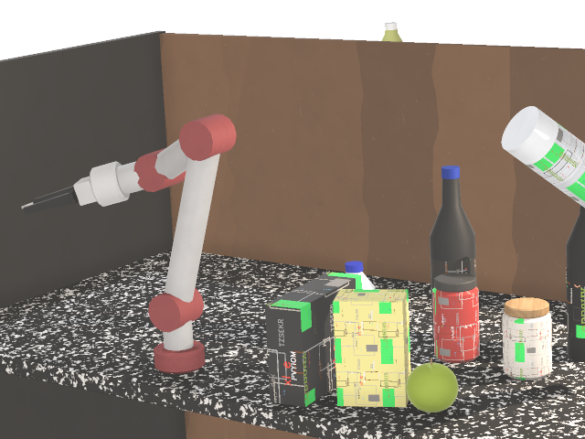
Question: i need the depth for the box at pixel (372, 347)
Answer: 2.51 m.

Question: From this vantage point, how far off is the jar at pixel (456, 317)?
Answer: 2.70 m.

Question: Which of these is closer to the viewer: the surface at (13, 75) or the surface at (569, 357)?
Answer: The surface at (569, 357).

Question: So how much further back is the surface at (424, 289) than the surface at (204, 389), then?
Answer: 0.51 m.

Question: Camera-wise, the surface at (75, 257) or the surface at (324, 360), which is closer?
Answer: The surface at (324, 360).

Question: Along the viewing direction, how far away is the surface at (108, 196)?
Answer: 2.80 m.

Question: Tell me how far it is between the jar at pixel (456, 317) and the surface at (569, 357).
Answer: 0.20 m.

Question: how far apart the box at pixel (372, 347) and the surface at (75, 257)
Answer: 0.99 m.

